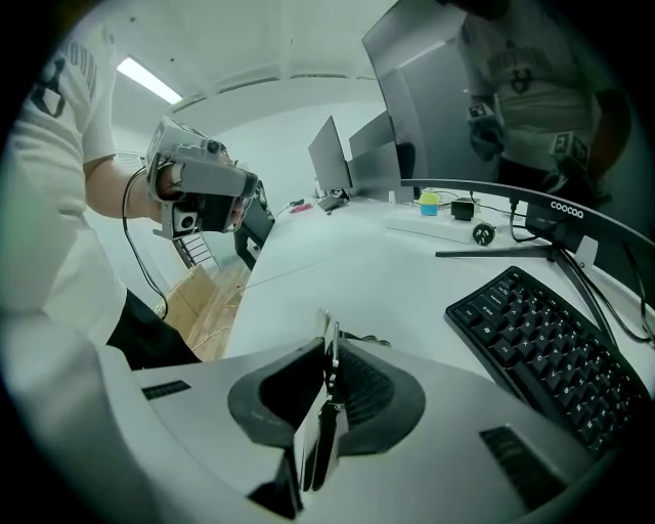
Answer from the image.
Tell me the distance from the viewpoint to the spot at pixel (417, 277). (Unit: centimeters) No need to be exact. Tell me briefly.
In camera coordinates, the spot at pixel (417, 277) has a depth of 21cm.
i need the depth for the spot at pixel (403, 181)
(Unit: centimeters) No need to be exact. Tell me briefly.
The estimated depth of the spot at pixel (403, 181) from the camera is 31cm.
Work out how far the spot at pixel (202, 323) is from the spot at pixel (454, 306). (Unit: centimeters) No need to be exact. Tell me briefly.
The distance from the spot at pixel (202, 323) to the spot at pixel (454, 306) is 221cm.
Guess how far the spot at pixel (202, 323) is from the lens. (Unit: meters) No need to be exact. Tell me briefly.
The range from the camera to the spot at pixel (202, 323) is 1.44m.
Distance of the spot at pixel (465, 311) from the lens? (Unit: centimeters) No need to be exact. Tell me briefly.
The z-distance from the camera to the spot at pixel (465, 311) is 12cm.
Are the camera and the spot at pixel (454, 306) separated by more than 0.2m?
nope
